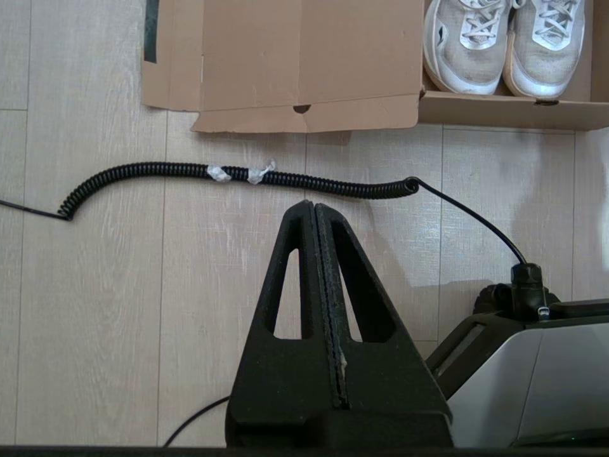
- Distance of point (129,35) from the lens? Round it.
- 59 centimetres.
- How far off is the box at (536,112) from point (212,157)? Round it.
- That's roughly 45 centimetres.
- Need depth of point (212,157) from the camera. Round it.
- The camera is 60 centimetres from point (212,157).
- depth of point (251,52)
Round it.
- Roughly 58 centimetres from the viewpoint.
